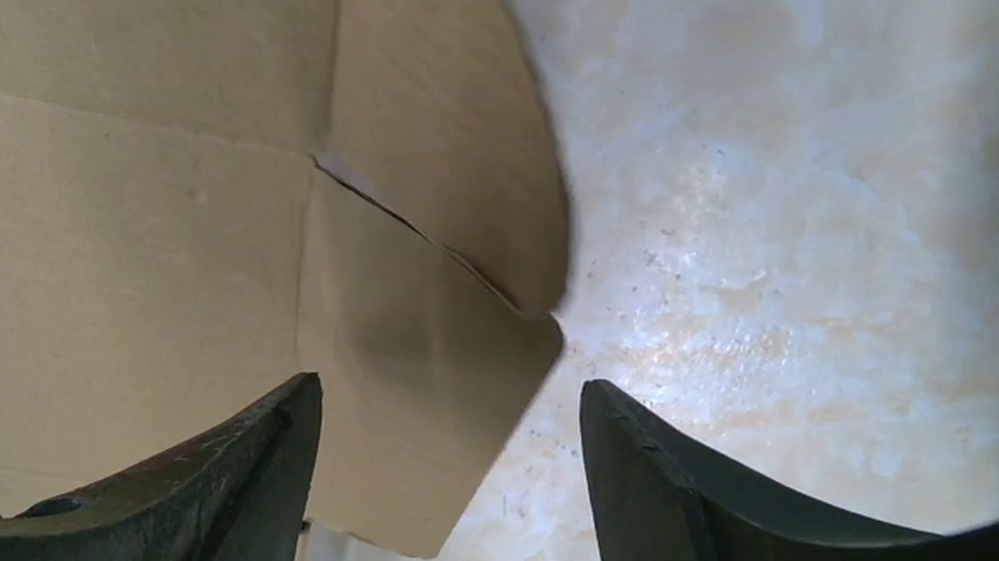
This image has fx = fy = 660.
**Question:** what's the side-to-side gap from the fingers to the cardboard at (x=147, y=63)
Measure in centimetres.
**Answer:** Left: 10.8 centimeters

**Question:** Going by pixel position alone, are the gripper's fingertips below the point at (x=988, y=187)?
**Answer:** Yes

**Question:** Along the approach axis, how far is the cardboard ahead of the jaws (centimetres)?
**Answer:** 13.8 centimeters

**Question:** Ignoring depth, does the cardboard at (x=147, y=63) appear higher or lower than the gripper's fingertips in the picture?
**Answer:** Higher

